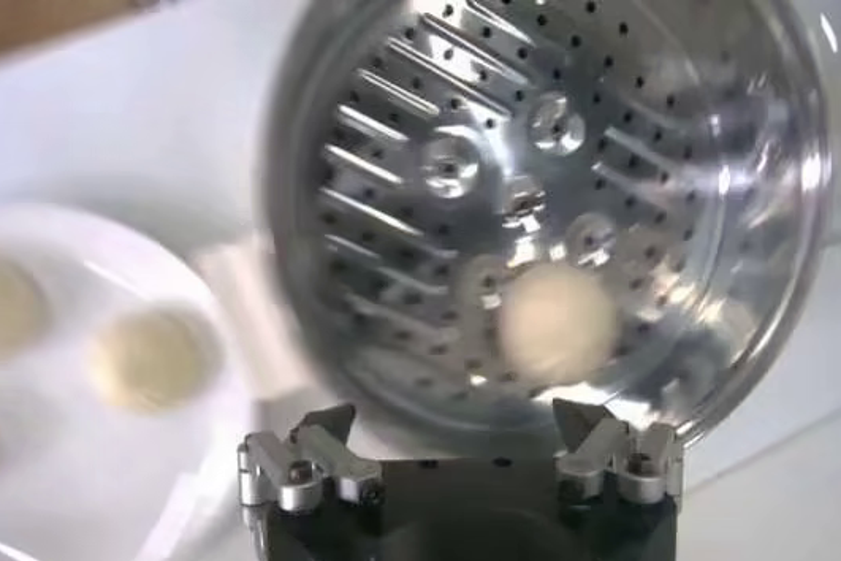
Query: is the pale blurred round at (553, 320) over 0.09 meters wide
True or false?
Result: False
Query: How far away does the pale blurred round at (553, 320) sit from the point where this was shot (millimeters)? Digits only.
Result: 292
